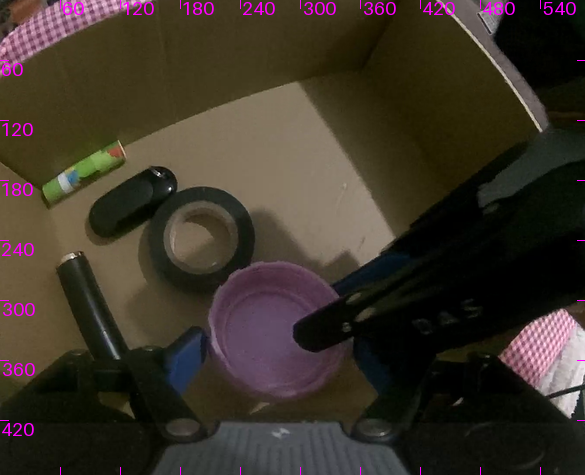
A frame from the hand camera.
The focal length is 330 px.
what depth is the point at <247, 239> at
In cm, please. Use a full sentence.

The estimated depth of the point at <247, 239> from the camera is 19.7 cm.

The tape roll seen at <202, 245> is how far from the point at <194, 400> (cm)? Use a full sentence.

The 3D distance between the point at <194, 400> and the tape roll seen at <202, 245> comes to 9.8 cm.

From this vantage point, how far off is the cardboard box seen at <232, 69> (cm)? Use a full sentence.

The distance between the lens and the cardboard box seen at <232, 69> is 19.8 cm.

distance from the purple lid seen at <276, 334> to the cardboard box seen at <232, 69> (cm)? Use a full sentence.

The Euclidean distance from the purple lid seen at <276, 334> to the cardboard box seen at <232, 69> measures 17.1 cm.

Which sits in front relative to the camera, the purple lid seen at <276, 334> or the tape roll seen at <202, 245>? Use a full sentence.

The purple lid seen at <276, 334> and the tape roll seen at <202, 245> differ in depth, and the closer of them is the purple lid.

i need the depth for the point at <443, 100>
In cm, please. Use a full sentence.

The camera sees the point at <443, 100> at a depth of 22.4 cm.

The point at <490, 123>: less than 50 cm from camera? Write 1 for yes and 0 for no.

1

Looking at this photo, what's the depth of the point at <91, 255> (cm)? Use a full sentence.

The depth of the point at <91, 255> is 18.5 cm.

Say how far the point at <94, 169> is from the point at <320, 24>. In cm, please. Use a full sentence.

The vector from the point at <94, 169> to the point at <320, 24> has a length of 18.3 cm.

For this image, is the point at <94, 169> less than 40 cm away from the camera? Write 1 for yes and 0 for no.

1

